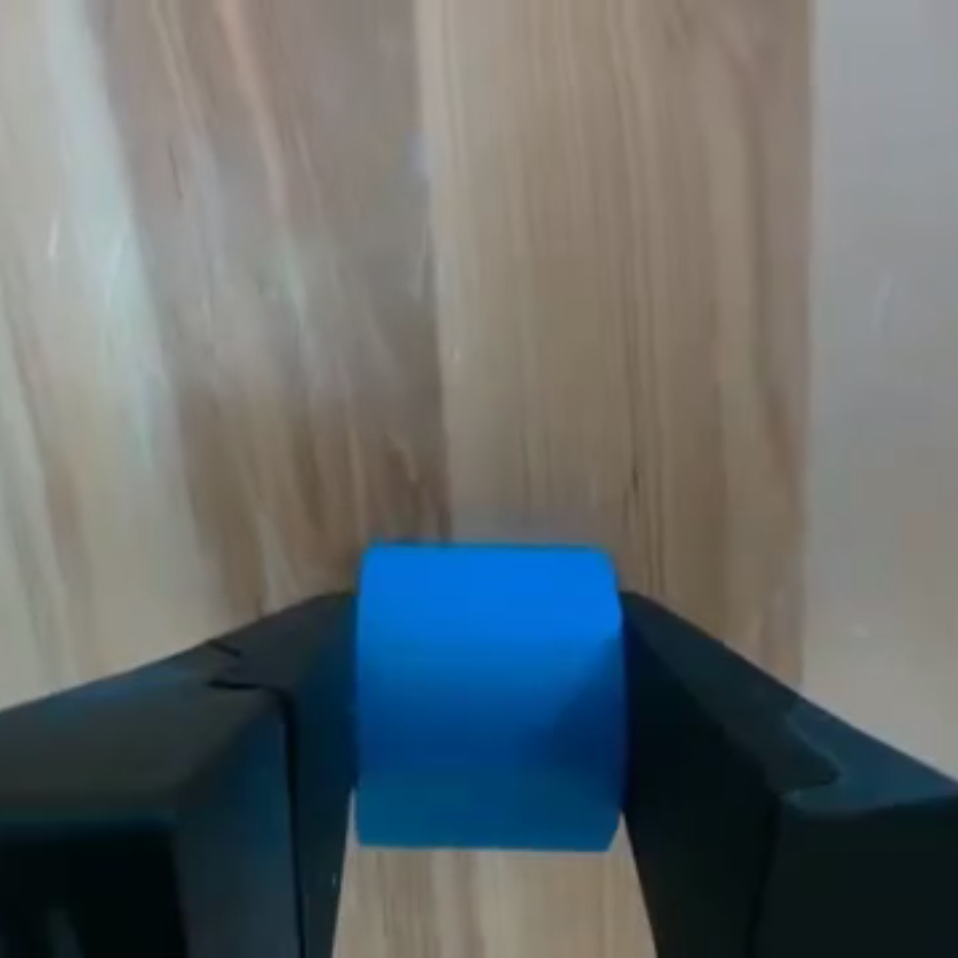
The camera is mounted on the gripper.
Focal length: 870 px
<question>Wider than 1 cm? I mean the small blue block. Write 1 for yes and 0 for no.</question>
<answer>1</answer>
